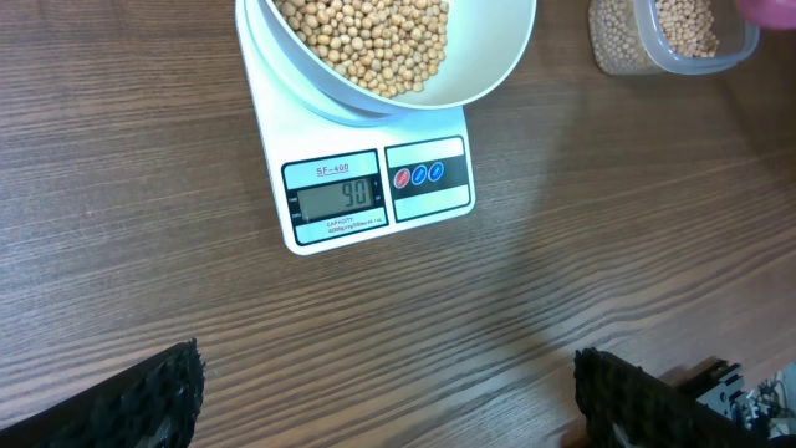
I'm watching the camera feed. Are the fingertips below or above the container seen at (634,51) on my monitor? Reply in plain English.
The fingertips appear below the container seen at (634,51) in the photo.

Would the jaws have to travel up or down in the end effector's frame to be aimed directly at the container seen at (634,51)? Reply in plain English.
The gripper should go up.

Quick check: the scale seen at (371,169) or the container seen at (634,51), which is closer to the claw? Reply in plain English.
Closer one's the scale.

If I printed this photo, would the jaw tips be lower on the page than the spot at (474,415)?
No.

